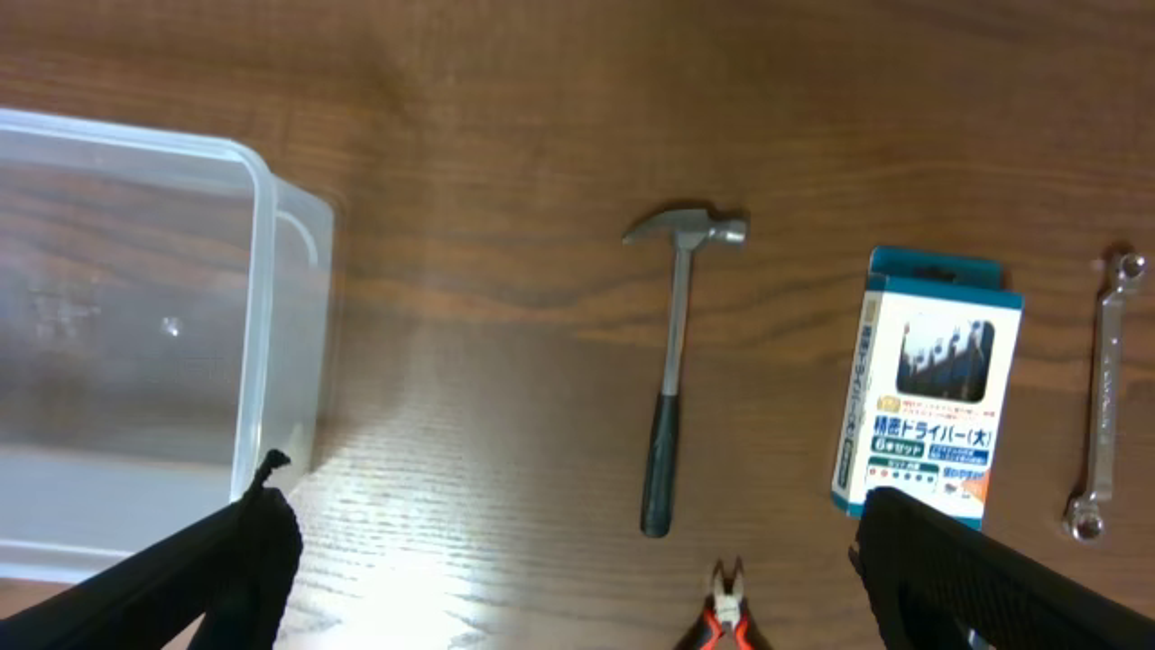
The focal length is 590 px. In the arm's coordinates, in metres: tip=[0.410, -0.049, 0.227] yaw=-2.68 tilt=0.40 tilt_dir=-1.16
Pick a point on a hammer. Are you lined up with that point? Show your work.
Hammer: pixel (695, 228)
Spot straight below the gripper: (563, 373)
Offset right in the image ≈ 0.069 m
Offset up in the image ≈ 0.081 m
Image right, in the arm's axes = (cos(yaw), sin(yaw)) = (cos(-2.68), sin(-2.68)) = (-0.895, -0.445)
Image up, in the arm's axes = (-sin(yaw), cos(yaw)) = (0.445, -0.895)
Move = offset right × image right + offset up × image up = 0.069 × (-0.895, -0.445) + 0.081 × (0.445, -0.895) = (-0.026, -0.103) m
Target = tip + move = (0.410, -0.049) + (-0.026, -0.103) = (0.384, -0.152) m
Distance to move = √((-0.026)² + (-0.103)²) = 0.106 m
Lined up (within 0.02 m)? 0.106 ≥ 0.02, so no
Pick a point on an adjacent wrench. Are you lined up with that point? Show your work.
Adjacent wrench: pixel (1085, 524)
Spot straight below the gripper: (563, 373)
Offset right in the image ≈ 0.305 m
Offset up in the image ≈ -0.086 m
Image right, in the arm's axes = (cos(yaw), sin(yaw)) = (cos(-2.68), sin(-2.68)) = (-0.895, -0.445)
Image up, in the arm's axes = (-sin(yaw), cos(yaw)) = (0.445, -0.895)
Move = offset right × image right + offset up × image up = 0.305 × (-0.895, -0.445) + (-0.086) × (0.445, -0.895) = (-0.311, -0.059) m
Target = tip + move = (0.410, -0.049) + (-0.311, -0.059) = (0.099, -0.108) m
Distance to move = √((-0.311)² + (-0.059)²) = 0.317 m
Lined up (within 0.02 m)? 0.317 ≥ 0.02, so no
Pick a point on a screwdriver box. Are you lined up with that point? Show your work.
Screwdriver box: pixel (941, 318)
Spot straight below the gripper: (563, 373)
Offset right in the image ≈ 0.201 m
Offset up in the image ≈ 0.033 m
Image right, in the arm's axes = (cos(yaw), sin(yaw)) = (cos(-2.68), sin(-2.68)) = (-0.895, -0.445)
Image up, in the arm's axes = (-sin(yaw), cos(yaw)) = (0.445, -0.895)
Move = offset right × image right + offset up × image up = 0.201 × (-0.895, -0.445) + 0.033 × (0.445, -0.895) = (-0.165, -0.119) m
Target = tip + move = (0.410, -0.049) + (-0.165, -0.119) = (0.245, -0.168) m
Distance to move = √((-0.165)² + (-0.119)²) = 0.203 m
Lined up (within 0.02 m)? 0.203 ≥ 0.02, so no
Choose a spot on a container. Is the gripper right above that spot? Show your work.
Container: pixel (166, 246)
Spot straight below the gripper: (563, 373)
Offset right in the image ≈ -0.223 m
Offset up in the image ≈ 0.070 m
Image right, in the arm's axes = (cos(yaw), sin(yaw)) = (cos(-2.68), sin(-2.68)) = (-0.895, -0.445)
Image up, in the arm's axes = (-sin(yaw), cos(yaw)) = (0.445, -0.895)
Move = offset right × image right + offset up × image up = -0.223 × (-0.895, -0.445) + 0.070 × (0.445, -0.895) = (0.231, 0.037) m
Target = tip + move = (0.410, -0.049) + (0.231, 0.037) = (0.641, -0.012) m
Distance to move = √(0.231² + 0.037²) = 0.234 m
Lined up (within 0.02 m)? 0.234 ≥ 0.02, so no
